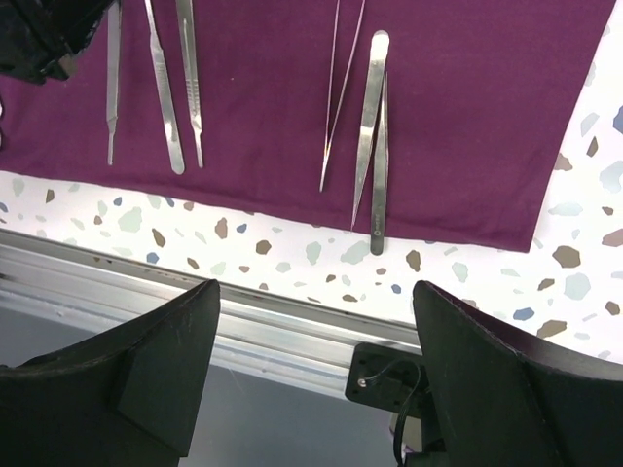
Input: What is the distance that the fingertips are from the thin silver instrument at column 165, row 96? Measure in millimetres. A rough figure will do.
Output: ~218 mm.
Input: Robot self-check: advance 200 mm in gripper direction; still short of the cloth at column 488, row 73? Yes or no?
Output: No.
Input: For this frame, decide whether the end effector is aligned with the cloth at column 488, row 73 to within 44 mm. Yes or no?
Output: No.
